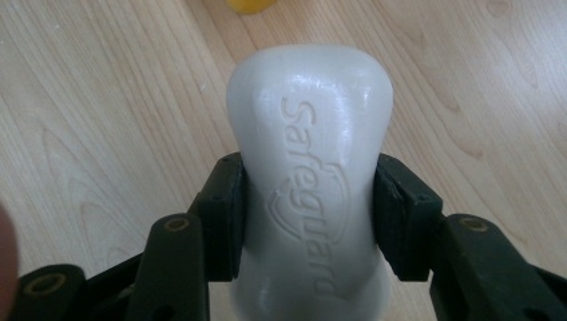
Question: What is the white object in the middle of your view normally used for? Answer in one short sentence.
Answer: It is a bar of soap, used for washing hands and body.

Question: What depth would a depth sensor at the camera report for the spot at pixel (490, 240), in centimeters? Just the number.
Answer: 6.1

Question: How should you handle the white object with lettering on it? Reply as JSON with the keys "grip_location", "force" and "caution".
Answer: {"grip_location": "the narrow middle", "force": "gentle but firm", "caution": "the smooth surface may slip, especially if wet, and too much pressure could dent it"}

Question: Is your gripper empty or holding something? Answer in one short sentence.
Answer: My gripper is holding a white bar of soap between its fingers.

